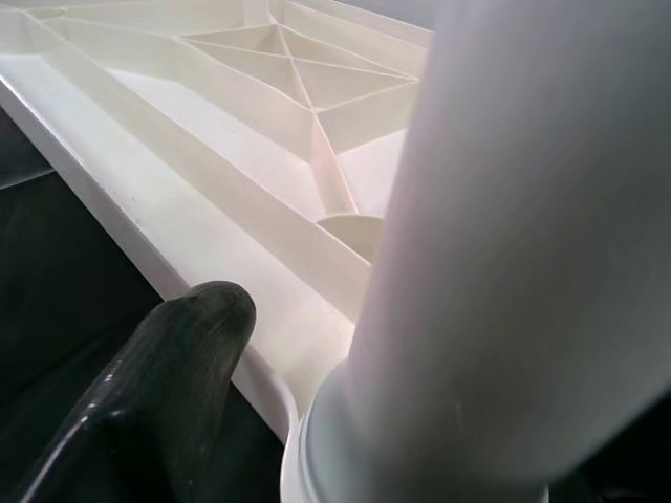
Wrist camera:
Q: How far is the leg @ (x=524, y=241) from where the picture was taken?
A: approx. 0.083 m
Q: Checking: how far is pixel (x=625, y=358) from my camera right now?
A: approx. 0.073 m
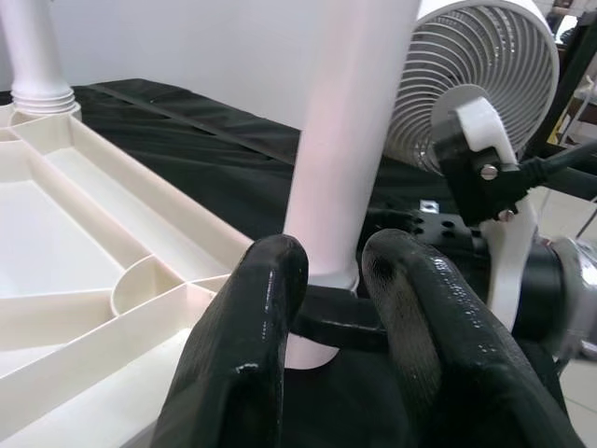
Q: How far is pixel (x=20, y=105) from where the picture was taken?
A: approx. 0.321 m
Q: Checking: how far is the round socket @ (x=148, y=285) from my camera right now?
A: approx. 0.204 m
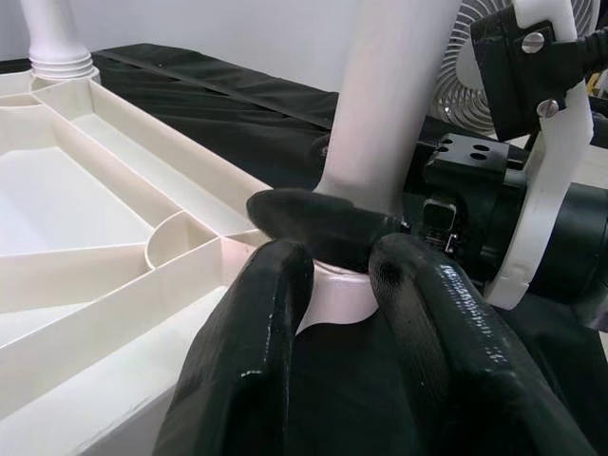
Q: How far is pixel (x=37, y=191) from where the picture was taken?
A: approx. 0.239 m
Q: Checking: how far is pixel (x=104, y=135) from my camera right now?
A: approx. 0.300 m
